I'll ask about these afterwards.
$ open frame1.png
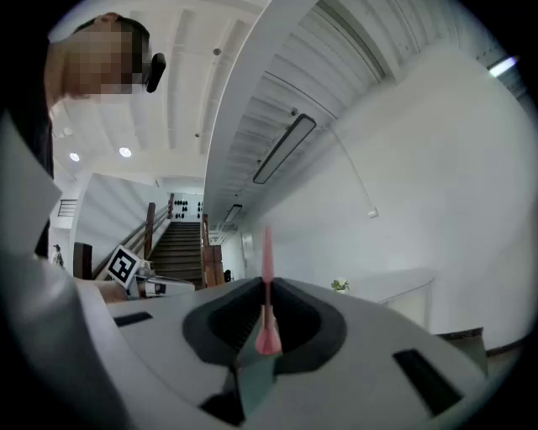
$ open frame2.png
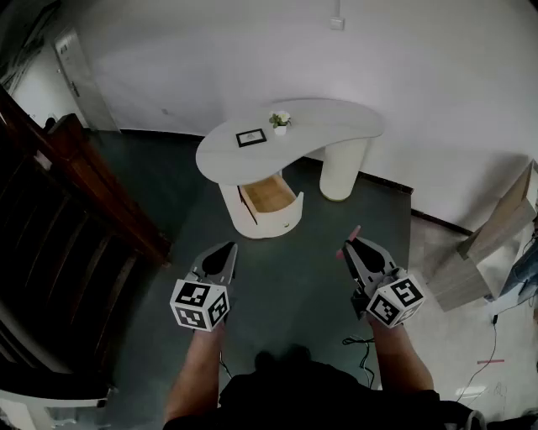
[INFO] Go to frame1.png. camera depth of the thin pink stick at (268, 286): 0.11 m
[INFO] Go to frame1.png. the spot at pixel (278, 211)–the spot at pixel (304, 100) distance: 1.86 m
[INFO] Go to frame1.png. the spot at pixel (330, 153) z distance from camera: 1.48 m
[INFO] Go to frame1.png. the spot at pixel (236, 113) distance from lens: 0.96 m
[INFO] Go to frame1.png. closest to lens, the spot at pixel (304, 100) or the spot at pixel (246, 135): The spot at pixel (304, 100)
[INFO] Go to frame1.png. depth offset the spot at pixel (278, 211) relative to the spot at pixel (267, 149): 0.69 m
